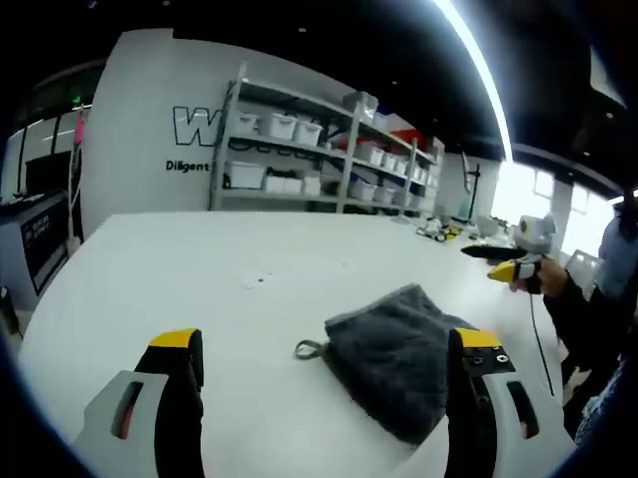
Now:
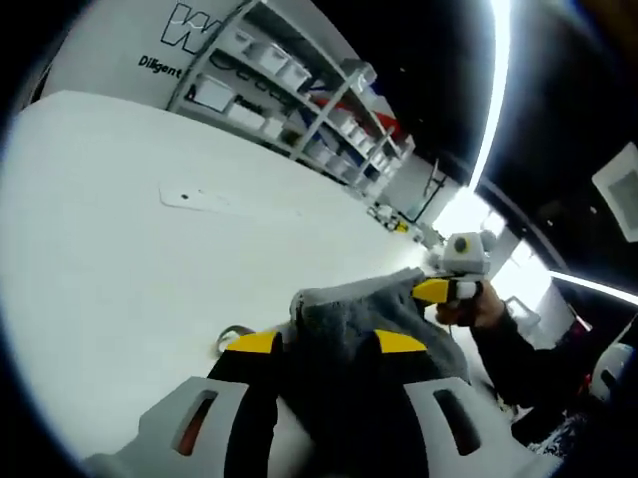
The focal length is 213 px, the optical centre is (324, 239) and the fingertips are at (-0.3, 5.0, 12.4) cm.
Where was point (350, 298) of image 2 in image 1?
[364, 312]
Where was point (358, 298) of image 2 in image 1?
[367, 311]
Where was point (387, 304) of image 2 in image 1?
[389, 309]
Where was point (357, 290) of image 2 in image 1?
[371, 302]
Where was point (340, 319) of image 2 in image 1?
[355, 327]
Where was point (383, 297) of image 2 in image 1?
[386, 306]
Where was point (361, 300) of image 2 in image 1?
[369, 312]
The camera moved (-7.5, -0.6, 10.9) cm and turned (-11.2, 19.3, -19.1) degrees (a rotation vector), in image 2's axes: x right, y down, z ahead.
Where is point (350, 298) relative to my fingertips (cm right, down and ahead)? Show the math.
Same point in image 1: (364, 312)
Lens distortion: small
Without the rotation = (364, 312) rotated by (11.2, -19.3, 19.1) degrees = (274, 266)
Parallax in x = 274 - 350 = -76 px
Pixels from centre = 274 - 324 = -50 px
Depth = (focal length * move right - pixels from centre * move ahead) / parallax = (213 * (-7.5) - (-50) * 10.9) / (-76) = (-1597.5 - (-545)) / (-76) = -1052.5 / (-76) = 13.8 cm
Right of the camera: about 1.8 cm
Down from the camera: about 4.0 cm
From the fingertips = (right, down, depth) - fingertips = (1.8, 4.0, 13.8) - (-0.3, 5.0, 12.4) = (2.1, -1.0, 1.4) cm
If I closed now, would that point be between the fingertips? maybe
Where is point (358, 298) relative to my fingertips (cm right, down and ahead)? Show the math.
Same point in image 1: (367, 311)
Lens distortion: small
Without the rotation = (367, 311) rotated by (11.2, -19.3, 19.1) degrees = (277, 265)
Parallax in x = 277 - 358 = -81 px
Pixels from centre = 277 - 324 = -47 px
Depth = (focal length * move right - pixels from centre * move ahead) / parallax = (213 * (-7.5) - (-47) * 10.9) / (-81) = (-1597.5 - (-512.3)) / (-81) = -1085.2 / (-81) = 13.4 cm
Right of the camera: about 2.3 cm
Down from the camera: about 3.9 cm
From the fingertips = (right, down, depth) - fingertips = (2.3, 3.9, 13.4) - (-0.3, 5.0, 12.4) = (2.6, -1.1, 1.0) cm
If I closed now, would that point be between the fingertips? maybe
